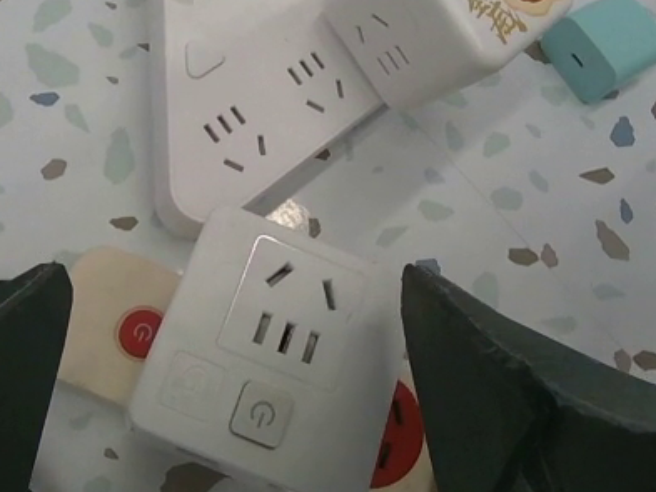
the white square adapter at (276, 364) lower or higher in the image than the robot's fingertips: lower
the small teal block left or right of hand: right
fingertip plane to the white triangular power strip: 4.2 inches
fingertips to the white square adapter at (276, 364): 1.0 inches
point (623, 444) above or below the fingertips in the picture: below
